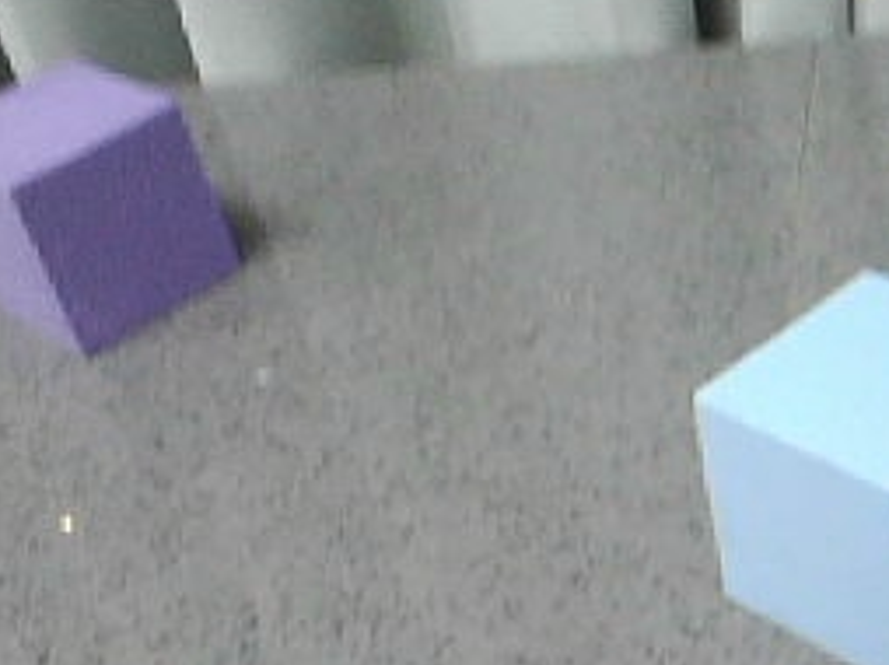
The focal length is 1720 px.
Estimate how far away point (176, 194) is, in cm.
53.0
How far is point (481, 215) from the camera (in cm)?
56.3
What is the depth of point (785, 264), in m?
0.518
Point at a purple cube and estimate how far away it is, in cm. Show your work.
Pixel: (71, 180)
Opposite edges: (25, 83), (141, 322)
Span in the image = √((141 − 25)² + (322 − 83)²) = 266 px
Physical span ≈ 8.1 cm
Depth = focal length × physical span / span in the image = 1720 × 8.1 / 266 = 52.4 cm
